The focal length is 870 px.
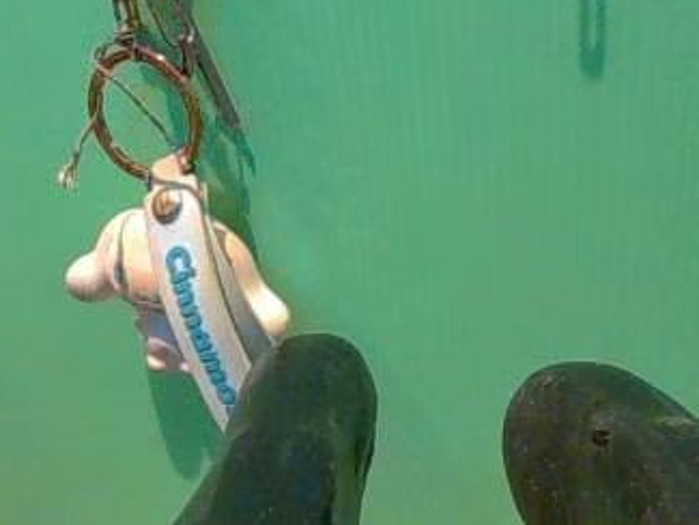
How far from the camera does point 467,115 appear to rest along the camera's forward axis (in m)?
0.165

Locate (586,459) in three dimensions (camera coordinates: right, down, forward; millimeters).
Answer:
(23, 19, 79)

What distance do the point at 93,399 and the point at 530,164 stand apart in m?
0.156

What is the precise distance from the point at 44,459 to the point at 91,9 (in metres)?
0.156

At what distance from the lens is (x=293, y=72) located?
180 mm

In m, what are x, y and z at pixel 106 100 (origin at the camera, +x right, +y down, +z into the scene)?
(-0.056, -0.038, 0.205)

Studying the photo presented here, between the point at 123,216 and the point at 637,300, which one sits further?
the point at 123,216

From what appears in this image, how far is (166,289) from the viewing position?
18.3 cm

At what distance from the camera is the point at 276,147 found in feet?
0.621

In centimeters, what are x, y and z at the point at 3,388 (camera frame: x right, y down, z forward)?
(-11.1, 4.1, 27.7)

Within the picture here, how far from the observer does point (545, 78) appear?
155mm

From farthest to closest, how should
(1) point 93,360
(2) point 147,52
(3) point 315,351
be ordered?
(1) point 93,360 → (2) point 147,52 → (3) point 315,351

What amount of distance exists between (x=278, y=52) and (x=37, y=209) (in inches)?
3.58

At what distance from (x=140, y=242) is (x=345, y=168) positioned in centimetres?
4.8

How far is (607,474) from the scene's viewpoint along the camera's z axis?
0.243ft

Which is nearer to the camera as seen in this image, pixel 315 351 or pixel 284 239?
pixel 315 351

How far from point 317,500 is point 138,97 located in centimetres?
15.1

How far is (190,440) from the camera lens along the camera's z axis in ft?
0.797

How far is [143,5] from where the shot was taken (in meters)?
0.182

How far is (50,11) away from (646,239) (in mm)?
142

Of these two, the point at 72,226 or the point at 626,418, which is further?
the point at 72,226

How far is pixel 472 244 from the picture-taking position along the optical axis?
0.176m

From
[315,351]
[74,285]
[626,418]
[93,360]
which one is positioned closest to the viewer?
[626,418]
